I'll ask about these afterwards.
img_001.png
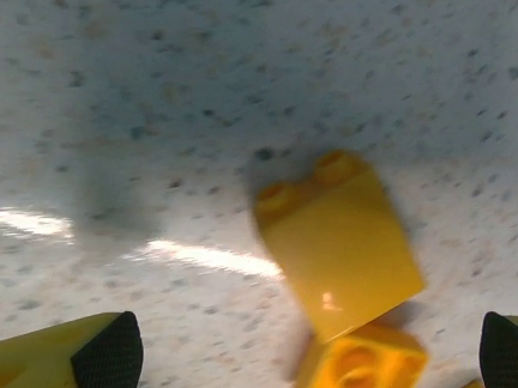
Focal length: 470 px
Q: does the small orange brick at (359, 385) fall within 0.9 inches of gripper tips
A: No
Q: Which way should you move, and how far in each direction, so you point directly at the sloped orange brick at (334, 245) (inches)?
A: Right 0.2 inches, up 0.2 inches
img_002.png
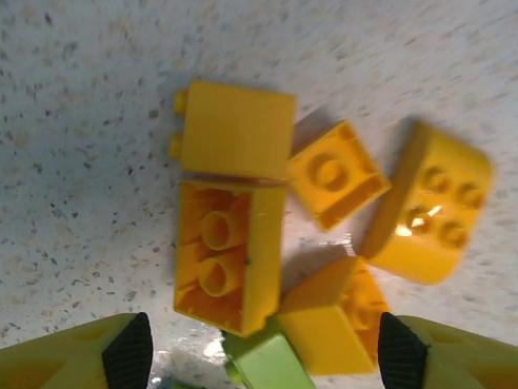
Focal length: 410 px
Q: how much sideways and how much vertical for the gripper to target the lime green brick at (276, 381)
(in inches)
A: Right 0.2 inches, down 1.9 inches
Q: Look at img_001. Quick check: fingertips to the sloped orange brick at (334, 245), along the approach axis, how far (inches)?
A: Approx. 0.9 inches
